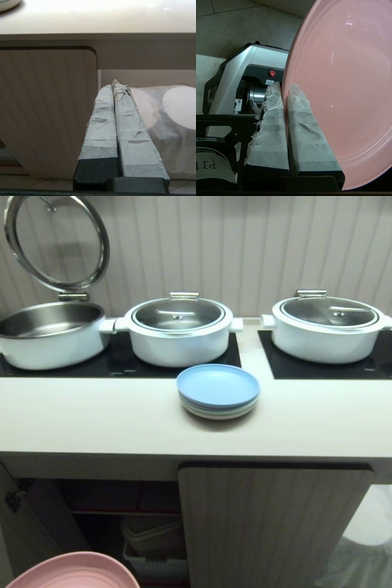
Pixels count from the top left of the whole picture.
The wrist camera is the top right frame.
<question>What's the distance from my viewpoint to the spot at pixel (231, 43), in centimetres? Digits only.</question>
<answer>92.7</answer>
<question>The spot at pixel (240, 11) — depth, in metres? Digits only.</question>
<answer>0.914</answer>
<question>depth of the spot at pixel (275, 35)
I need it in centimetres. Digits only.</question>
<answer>103.7</answer>
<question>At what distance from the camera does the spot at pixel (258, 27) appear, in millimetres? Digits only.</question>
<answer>979</answer>
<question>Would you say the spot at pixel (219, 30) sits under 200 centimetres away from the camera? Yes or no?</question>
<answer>Yes.</answer>
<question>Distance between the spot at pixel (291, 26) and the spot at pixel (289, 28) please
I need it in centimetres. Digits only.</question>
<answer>1.9</answer>
